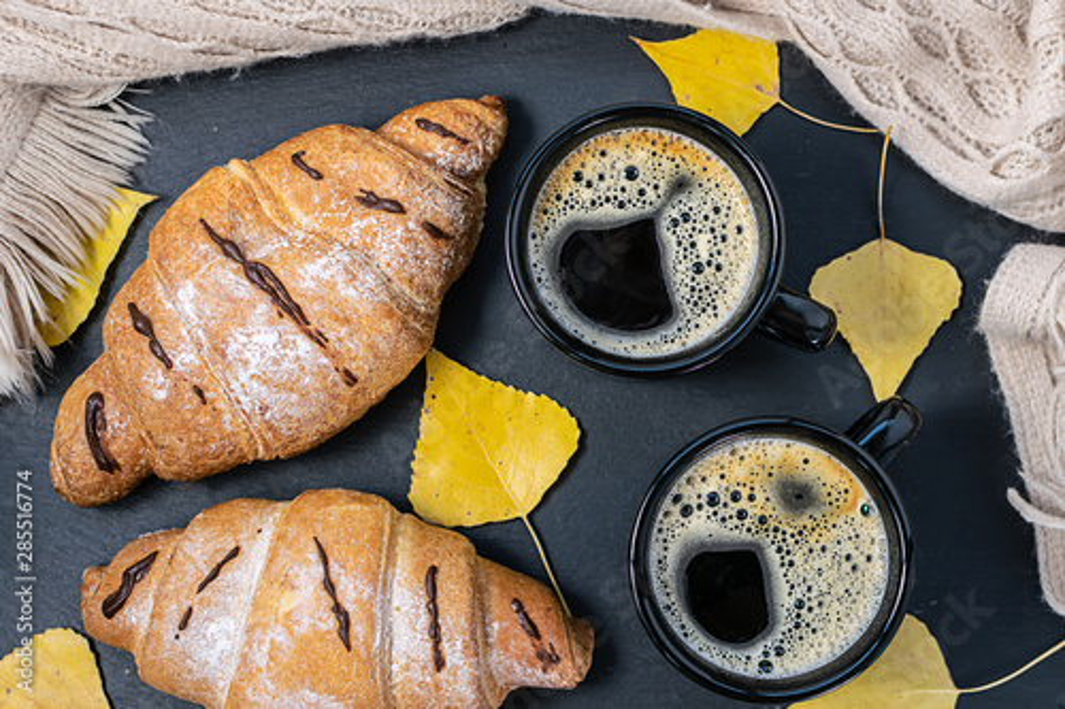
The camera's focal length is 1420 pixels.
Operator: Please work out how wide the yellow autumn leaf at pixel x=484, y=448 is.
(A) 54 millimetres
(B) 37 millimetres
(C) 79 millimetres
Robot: (A)
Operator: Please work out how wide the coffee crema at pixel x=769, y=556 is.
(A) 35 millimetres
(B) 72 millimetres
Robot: (B)
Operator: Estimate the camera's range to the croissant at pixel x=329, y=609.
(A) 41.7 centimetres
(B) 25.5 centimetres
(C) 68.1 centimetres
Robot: (A)
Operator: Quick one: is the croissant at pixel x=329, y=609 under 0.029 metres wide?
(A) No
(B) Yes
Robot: (A)
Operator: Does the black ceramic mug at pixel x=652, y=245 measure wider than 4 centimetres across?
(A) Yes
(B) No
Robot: (A)
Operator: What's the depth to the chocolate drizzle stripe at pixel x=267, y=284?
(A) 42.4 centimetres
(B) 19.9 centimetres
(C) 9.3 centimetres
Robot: (A)
